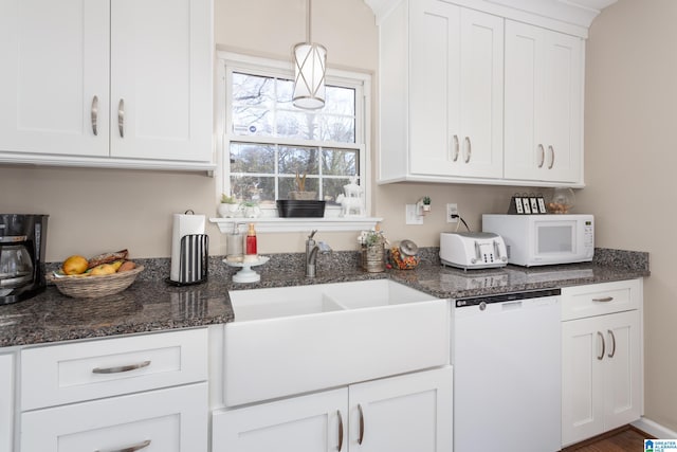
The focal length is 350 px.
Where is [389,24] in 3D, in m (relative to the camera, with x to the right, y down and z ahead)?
(0.30, -1.16, 2.02)

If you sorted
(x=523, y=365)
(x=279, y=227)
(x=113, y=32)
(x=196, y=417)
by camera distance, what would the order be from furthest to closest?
(x=279, y=227) → (x=523, y=365) → (x=113, y=32) → (x=196, y=417)

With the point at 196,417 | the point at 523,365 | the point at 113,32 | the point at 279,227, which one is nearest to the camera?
the point at 196,417

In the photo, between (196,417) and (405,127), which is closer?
(196,417)

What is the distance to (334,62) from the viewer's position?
6.72 feet

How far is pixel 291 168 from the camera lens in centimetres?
207

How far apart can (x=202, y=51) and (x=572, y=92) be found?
2.26 m

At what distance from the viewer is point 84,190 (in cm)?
162

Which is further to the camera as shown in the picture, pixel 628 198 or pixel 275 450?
pixel 628 198

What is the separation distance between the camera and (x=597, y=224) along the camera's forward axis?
231cm

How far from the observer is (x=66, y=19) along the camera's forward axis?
1.29 m

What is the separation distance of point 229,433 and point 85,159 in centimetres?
114

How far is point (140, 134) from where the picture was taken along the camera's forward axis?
1398 millimetres

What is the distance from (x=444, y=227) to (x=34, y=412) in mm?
2131

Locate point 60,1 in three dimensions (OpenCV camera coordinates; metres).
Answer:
(-1.02, -0.83, 1.29)

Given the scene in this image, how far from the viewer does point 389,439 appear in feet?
4.50

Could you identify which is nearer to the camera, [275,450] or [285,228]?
[275,450]

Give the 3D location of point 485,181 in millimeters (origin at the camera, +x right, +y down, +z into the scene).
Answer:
(867, -263, 2068)

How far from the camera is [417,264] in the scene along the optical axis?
2.12 meters

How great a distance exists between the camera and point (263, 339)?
1193mm

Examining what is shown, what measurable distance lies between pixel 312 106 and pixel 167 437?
1437 mm

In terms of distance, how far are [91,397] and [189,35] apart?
137 cm

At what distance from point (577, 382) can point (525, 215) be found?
93 cm
